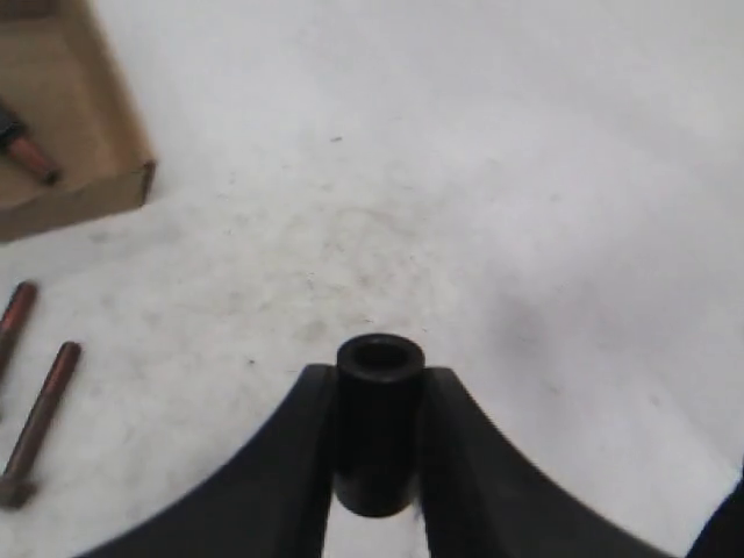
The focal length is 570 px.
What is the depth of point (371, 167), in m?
0.45
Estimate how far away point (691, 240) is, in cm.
55.6
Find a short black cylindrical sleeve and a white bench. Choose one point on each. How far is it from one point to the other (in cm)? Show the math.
Short black cylindrical sleeve: at (378, 423), depth ≈ 10.6 cm
White bench: at (489, 198), depth ≈ 48.5 cm
Difference across the image ≈ 12.5 cm
Depth difference = 48.5 - 10.6 = 37.9 cm
Total distance = sqrt(difference across the image^2 + depth difference^2) = sqrt(12.5^2 + 37.9^2) = 39.9 cm
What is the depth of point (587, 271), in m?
0.48
